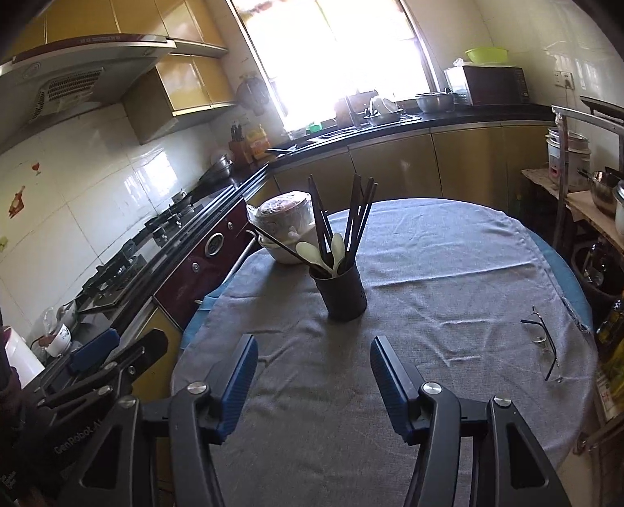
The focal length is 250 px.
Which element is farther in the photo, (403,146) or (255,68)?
(255,68)

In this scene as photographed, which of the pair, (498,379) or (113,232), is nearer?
(498,379)

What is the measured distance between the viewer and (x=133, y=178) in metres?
1.043

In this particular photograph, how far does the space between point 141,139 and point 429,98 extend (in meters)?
1.689

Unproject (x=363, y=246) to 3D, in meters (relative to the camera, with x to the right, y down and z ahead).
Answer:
(0.129, -0.019, 0.617)

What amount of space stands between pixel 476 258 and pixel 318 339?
357 mm

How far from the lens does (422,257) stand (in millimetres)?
502

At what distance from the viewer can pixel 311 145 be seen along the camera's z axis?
1269 millimetres

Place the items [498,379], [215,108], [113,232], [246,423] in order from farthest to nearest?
[215,108] > [113,232] > [246,423] > [498,379]

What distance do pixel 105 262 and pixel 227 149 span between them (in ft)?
3.848

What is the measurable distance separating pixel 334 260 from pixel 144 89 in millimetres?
1368

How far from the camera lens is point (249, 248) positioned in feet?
3.044

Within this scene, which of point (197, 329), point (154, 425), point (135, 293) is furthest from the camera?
point (197, 329)

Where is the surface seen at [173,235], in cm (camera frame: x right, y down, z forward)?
(-45.9, -6.8, 74.3)

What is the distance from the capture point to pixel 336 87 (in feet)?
4.690

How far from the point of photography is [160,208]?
1.204m

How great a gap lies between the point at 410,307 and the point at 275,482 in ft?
1.148

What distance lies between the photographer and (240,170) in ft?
5.384

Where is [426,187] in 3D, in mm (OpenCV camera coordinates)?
(592, -351, 1185)

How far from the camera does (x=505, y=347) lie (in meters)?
0.266

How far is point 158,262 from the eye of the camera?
1.944ft

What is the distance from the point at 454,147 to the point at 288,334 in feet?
3.845

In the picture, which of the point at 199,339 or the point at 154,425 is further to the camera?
the point at 199,339
